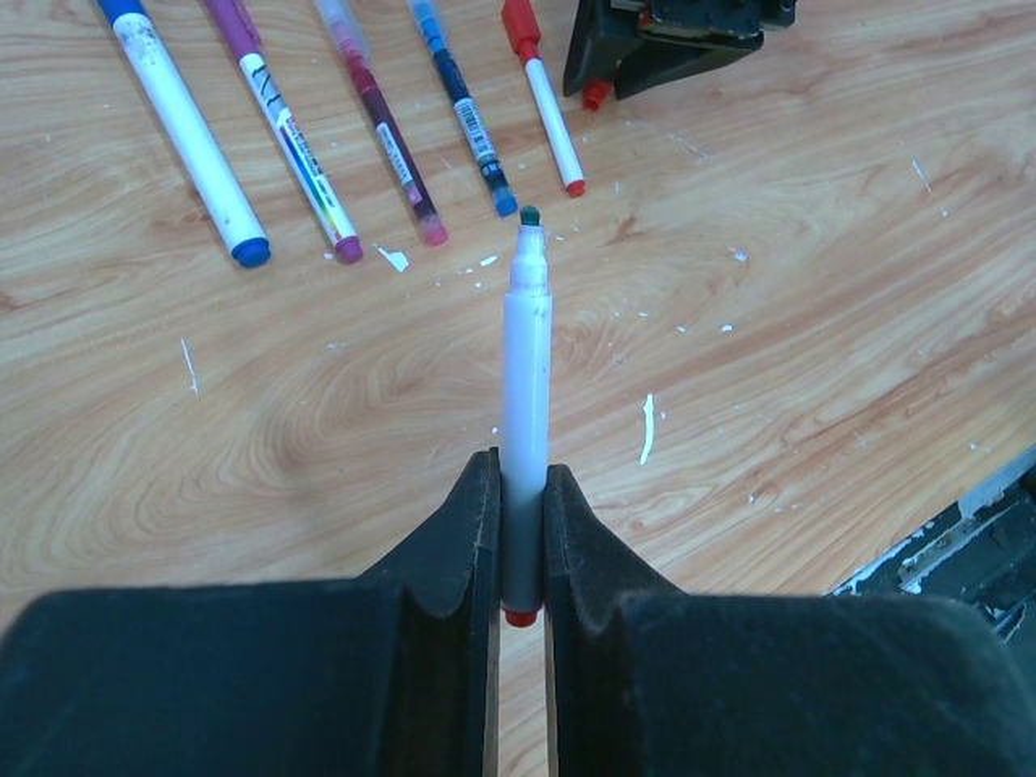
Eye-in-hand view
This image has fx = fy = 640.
How long is the white-barrelled pen @ (x=526, y=303), measured along its longest visible side? No need to be exact. Say it as you would aloud.

eight centimetres

Say which is more distant from the camera: the red pen cap @ (x=523, y=44) or the white-barrelled pen @ (x=526, y=303).

the red pen cap

Distance of the white-barrelled pen @ (x=526, y=303) relative to the red pen cap @ (x=523, y=44)? No need to be exact. Say it as you would aloud.

twenty-five centimetres

